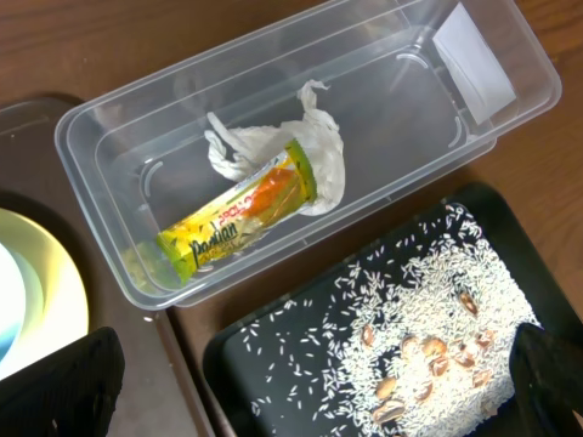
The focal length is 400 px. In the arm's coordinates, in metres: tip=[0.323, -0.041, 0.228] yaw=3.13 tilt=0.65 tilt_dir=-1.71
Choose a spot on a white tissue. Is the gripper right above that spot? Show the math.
White tissue: at (313, 131)
Spot straight below the gripper: (282, 320)
Gap right in the image ~ 0.021 m
Gap up in the image ~ 0.150 m
Image right, in the arm's axes = (cos(yaw), sin(yaw)) = (cos(3.13), sin(3.13)) = (-1.000, 0.012)
Image up, in the arm's axes = (-sin(yaw), cos(yaw)) = (-0.012, -1.000)
Move = gap right * image right + gap up * image up = 0.021 * (-1.000, 0.012) + 0.150 * (-0.012, -1.000) = (-0.023, -0.150) m
Target = tip + move = (0.323, -0.041) + (-0.023, -0.150) = (0.300, -0.191) m
Distance to move = sqrt((-0.023)**2 + (-0.150)**2) = 0.152 m
Lined up (within 0.02 m)? 0.152 >= 0.02, so no
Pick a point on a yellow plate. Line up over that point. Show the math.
Yellow plate: at (24, 237)
Spot straight below the gripper: (282, 320)
Gap right in the image ~ -0.198 m
Gap up in the image ~ 0.061 m
Image right, in the arm's axes = (cos(yaw), sin(yaw)) = (cos(3.13), sin(3.13)) = (-1.000, 0.012)
Image up, in the arm's axes = (-sin(yaw), cos(yaw)) = (-0.012, -1.000)
Move = gap right * image right + gap up * image up = -0.198 * (-1.000, 0.012) + 0.061 * (-0.012, -1.000) = (0.197, -0.063) m
Target = tip + move = (0.323, -0.041) + (0.197, -0.063) = (0.520, -0.104) m
Distance to move = sqrt(0.197**2 + (-0.063)**2) = 0.207 m
Lined up before moving (within 0.02 m)? 0.207 >= 0.02, so no
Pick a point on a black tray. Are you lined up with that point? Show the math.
Black tray: at (232, 372)
Spot straight below the gripper: (282, 320)
Gap right in the image ~ -0.040 m
Gap up in the image ~ -0.041 m
Image right, in the arm's axes = (cos(yaw), sin(yaw)) = (cos(3.13), sin(3.13)) = (-1.000, 0.012)
Image up, in the arm's axes = (-sin(yaw), cos(yaw)) = (-0.012, -1.000)
Move = gap right * image right + gap up * image up = -0.040 * (-1.000, 0.012) + (-0.041) * (-0.012, -1.000) = (0.040, 0.041) m
Target = tip + move = (0.323, -0.041) + (0.040, 0.041) = (0.363, 0.000) m
Distance to move = sqrt(0.040**2 + 0.041**2) = 0.057 m
Lined up (within 0.02 m)? 0.057 >= 0.02, so no
